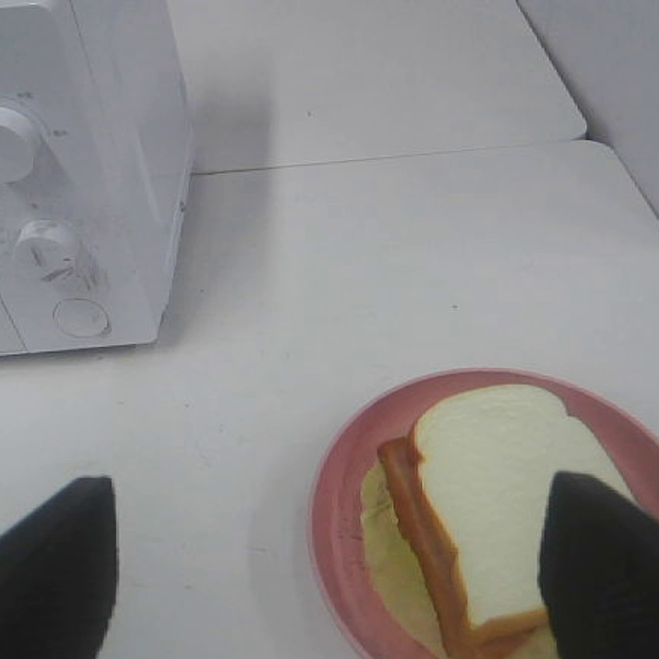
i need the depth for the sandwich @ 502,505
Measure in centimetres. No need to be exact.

Its depth is about 38 cm.

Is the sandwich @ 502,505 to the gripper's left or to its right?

Right, I think.

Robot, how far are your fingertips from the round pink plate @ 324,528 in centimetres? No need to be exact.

The fingertips are 31 cm from the round pink plate @ 324,528.

